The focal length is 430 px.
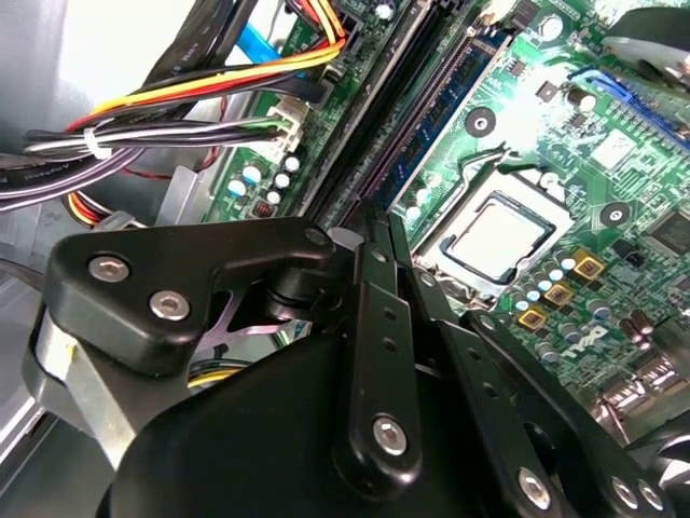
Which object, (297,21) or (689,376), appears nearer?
(297,21)

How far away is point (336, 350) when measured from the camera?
0.089 metres

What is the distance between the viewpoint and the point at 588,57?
153mm

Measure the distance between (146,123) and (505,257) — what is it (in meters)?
0.155

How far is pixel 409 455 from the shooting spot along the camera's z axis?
0.065m

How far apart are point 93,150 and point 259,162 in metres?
0.068

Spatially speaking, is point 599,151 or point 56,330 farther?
point 599,151

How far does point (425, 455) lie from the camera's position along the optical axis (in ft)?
0.239

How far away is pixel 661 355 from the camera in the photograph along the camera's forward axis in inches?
8.68

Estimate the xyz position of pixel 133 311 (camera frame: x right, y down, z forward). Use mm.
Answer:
(-35, 9, 71)

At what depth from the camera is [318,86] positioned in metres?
0.139

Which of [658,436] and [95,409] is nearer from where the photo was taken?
[95,409]

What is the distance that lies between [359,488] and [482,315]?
0.264 feet

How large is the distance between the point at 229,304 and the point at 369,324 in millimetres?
35

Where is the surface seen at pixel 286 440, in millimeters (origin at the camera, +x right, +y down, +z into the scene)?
(-9, 28, 65)

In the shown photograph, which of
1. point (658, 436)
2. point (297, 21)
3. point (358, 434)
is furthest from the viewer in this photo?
point (658, 436)

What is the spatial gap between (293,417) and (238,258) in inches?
1.60

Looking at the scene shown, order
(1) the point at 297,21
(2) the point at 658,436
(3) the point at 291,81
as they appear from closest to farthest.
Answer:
(3) the point at 291,81 < (1) the point at 297,21 < (2) the point at 658,436

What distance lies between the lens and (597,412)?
244 mm

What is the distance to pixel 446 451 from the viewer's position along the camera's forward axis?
0.251 ft

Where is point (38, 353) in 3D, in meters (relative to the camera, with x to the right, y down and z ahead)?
(-0.059, 0.019, 0.081)

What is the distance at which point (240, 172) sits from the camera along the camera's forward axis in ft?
0.610

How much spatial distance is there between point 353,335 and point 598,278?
0.168m
